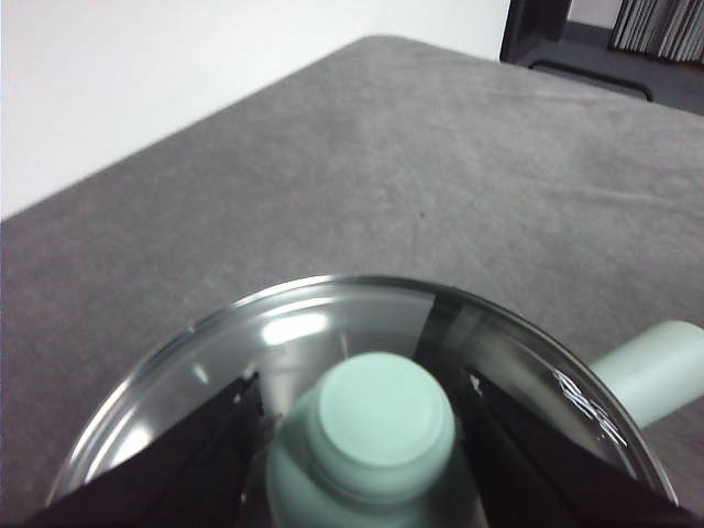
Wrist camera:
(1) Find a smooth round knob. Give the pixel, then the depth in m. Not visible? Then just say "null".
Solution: (383, 425), 0.097 m
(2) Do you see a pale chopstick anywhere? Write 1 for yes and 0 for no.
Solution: 0
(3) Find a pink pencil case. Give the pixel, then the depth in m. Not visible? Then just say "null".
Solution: null
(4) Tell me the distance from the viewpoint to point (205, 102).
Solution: 0.559 m.
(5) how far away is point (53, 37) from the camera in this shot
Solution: 0.403 m.
